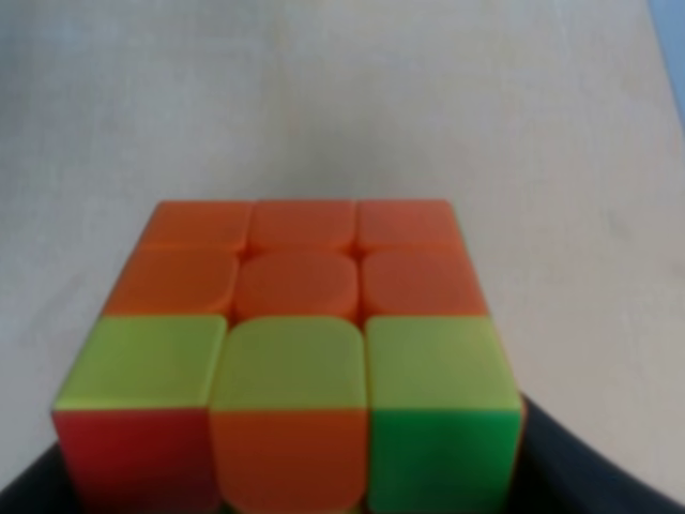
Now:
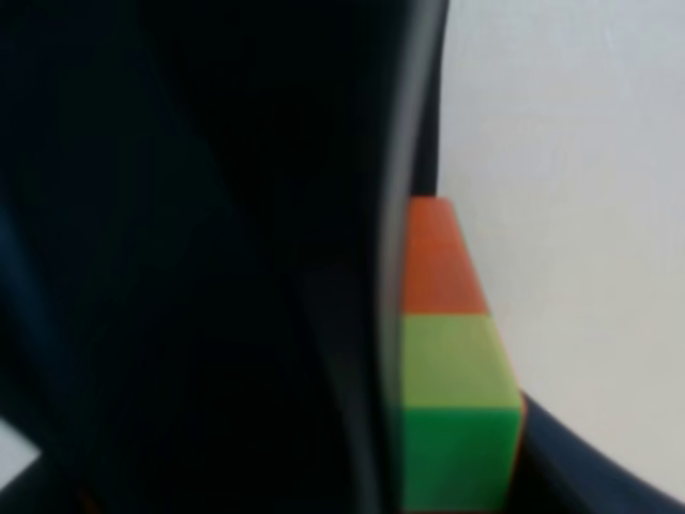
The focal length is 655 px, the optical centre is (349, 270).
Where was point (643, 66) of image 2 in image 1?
[586, 31]
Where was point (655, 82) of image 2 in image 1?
[596, 48]
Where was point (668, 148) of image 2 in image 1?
[602, 111]
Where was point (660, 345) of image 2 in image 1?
[579, 294]
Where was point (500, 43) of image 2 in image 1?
out of view
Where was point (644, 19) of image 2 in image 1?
out of view
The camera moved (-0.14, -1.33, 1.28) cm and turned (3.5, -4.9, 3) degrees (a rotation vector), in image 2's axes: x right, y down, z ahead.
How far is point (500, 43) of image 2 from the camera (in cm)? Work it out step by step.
Same point in image 1: out of view, so can't triangulate
Depth by eye ≈ 53.1 cm
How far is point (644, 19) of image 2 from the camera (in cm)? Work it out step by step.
Same point in image 1: out of view, so can't triangulate
Depth by eye ≈ 56.7 cm
